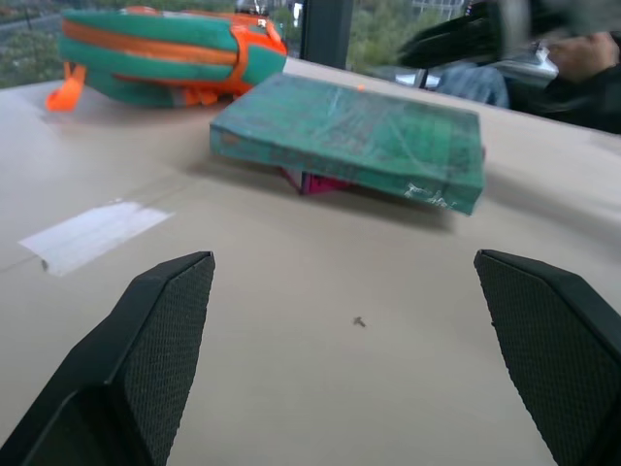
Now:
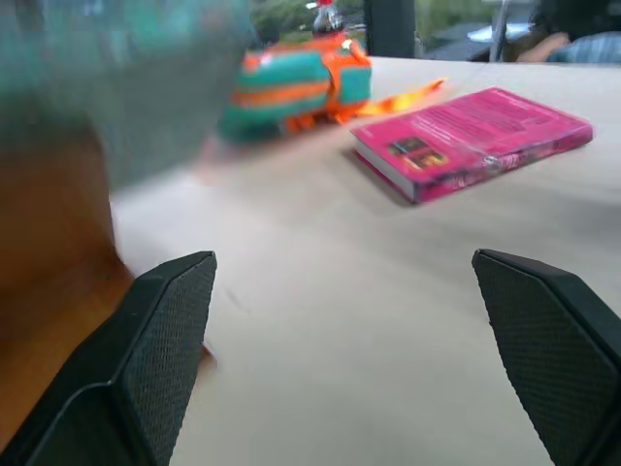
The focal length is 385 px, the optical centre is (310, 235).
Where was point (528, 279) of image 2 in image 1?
on the gripper
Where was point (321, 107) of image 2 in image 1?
[222, 80]
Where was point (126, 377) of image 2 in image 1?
on the gripper
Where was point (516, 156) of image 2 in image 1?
hidden
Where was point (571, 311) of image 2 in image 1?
on the gripper
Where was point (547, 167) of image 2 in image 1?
hidden
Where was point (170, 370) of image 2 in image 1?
on the gripper
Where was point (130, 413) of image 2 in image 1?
on the gripper
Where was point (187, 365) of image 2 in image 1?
on the gripper
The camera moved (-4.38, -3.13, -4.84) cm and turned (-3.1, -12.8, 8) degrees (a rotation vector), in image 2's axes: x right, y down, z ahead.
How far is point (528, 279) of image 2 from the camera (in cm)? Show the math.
Same point in image 1: it moves with the camera, so can't triangulate
Depth by eye ≈ 7.9 cm
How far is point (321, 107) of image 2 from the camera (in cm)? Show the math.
Same point in image 1: (222, 80)
Lens distortion: small
Corrected for the turn = (222, 80) rotated by (3.1, 12.8, -8) degrees = (286, 68)
Parallax in y = 68 − 107 = -39 px
Pixels from centre = 68 − 235 = -167 px
Depth = (focal length × move down − pixels from centre × move ahead) ÷ parallax = (385 × (-3.13) − (-167) × (-4.84)) ÷ (-39) = (-1205.05 − 808.28) ÷ (-39) = -2013.33 ÷ (-39) = 51.6 cm
